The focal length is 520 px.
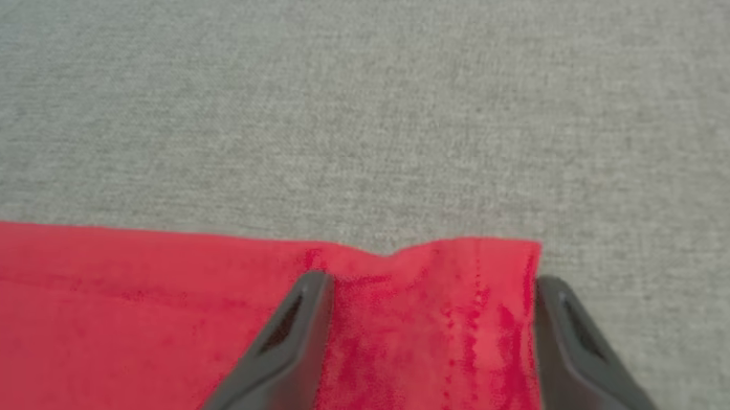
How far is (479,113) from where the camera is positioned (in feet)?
0.41

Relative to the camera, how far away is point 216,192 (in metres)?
0.12

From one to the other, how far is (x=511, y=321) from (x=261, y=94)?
0.09 meters

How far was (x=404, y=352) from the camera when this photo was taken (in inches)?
3.57

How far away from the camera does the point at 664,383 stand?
80 millimetres

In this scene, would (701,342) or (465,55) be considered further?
(465,55)

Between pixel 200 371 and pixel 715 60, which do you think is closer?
pixel 200 371

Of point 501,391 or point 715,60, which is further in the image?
point 715,60

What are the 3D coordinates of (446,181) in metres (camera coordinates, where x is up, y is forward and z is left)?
(0.005, 0.114, -0.018)

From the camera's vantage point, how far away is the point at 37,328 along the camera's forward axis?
4.32 inches

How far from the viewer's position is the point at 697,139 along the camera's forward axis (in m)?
0.11

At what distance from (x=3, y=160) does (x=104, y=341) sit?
68 millimetres

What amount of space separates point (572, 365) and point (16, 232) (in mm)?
126

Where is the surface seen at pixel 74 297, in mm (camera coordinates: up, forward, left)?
(-20, 113, 60)

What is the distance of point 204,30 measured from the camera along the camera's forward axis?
0.549 ft

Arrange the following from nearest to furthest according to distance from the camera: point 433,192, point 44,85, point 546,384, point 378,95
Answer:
point 546,384
point 433,192
point 378,95
point 44,85

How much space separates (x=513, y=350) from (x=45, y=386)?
89 millimetres

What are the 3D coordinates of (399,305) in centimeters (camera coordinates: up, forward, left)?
(-2.0, 9.8, -0.7)

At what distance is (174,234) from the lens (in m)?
0.12

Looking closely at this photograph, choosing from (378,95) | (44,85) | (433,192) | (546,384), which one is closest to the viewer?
(546,384)

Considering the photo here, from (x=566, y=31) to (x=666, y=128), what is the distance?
43mm

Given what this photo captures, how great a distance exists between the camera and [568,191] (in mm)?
107

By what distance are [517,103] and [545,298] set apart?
0.186 feet
